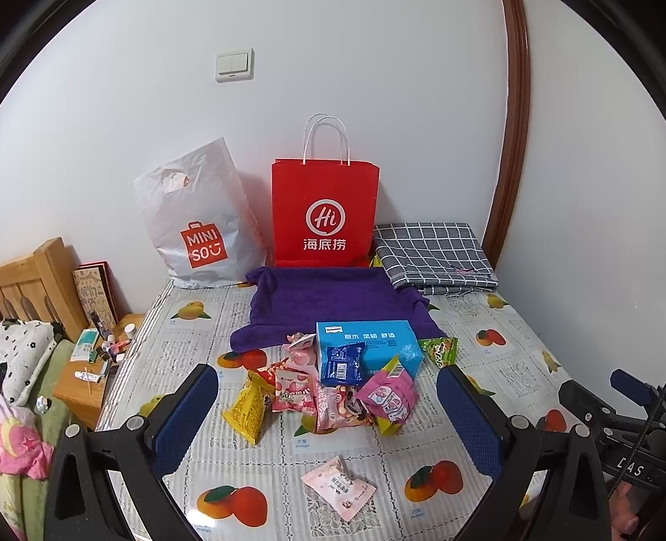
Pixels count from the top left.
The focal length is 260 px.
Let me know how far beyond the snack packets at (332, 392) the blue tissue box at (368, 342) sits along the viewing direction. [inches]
The camera's distance to the blue tissue box at (368, 342) is greater than its distance to the snack packets at (332, 392) by 2.9in.
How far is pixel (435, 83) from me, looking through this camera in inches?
The z-distance from the camera to pixel (435, 83) is 21.2in.
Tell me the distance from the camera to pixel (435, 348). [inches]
From the lens, pixel (435, 348) is about 16.2in away.
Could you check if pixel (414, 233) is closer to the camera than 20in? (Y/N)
N
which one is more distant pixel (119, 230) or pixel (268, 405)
Of pixel (119, 230) and pixel (268, 405), the one farther from the camera is pixel (119, 230).
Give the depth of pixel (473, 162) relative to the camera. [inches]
Pixel (473, 162) is at a depth of 26.3in.
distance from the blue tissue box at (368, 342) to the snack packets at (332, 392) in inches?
The segment joining the blue tissue box at (368, 342) and the snack packets at (332, 392) has a length of 4.0in.
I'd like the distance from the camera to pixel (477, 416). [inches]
The photo places pixel (477, 416) at a depth of 2.7in.
